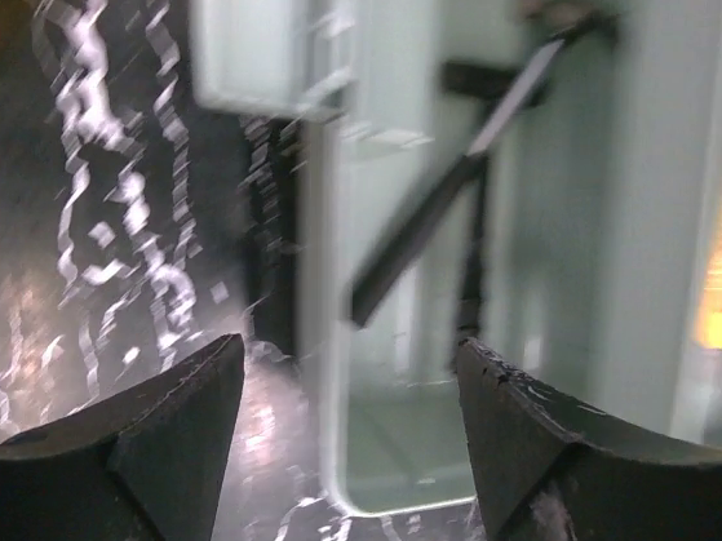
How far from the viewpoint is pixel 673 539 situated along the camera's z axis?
5.4 cm

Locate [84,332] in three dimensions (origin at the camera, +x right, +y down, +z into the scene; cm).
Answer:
(-15.0, 3.4, 26.9)

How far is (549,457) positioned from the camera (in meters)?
0.079

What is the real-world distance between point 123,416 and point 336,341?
0.129 meters

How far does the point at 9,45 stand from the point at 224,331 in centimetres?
18.0

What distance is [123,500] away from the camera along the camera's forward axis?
7.3 centimetres

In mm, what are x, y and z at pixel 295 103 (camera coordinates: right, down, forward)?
(-26, -66, 201)

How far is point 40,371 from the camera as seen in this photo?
26.3 centimetres

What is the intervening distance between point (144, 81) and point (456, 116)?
18.8cm

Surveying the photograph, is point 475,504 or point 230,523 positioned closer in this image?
point 230,523

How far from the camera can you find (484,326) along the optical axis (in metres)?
0.356

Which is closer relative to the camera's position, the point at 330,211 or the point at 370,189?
the point at 330,211

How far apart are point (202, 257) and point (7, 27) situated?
14.5 cm

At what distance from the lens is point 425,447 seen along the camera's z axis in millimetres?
254

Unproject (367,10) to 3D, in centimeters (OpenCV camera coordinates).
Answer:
(0.4, -15.5, 30.3)

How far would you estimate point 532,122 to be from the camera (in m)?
0.341

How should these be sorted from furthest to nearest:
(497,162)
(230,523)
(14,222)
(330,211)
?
1. (497,162)
2. (230,523)
3. (14,222)
4. (330,211)

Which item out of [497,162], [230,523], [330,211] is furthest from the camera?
[497,162]

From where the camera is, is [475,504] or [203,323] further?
[475,504]

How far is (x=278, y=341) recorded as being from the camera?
1.012 feet

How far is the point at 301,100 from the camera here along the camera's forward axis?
7.92 inches

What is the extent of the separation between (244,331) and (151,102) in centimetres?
13.7

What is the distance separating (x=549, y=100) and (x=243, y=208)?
20.7cm
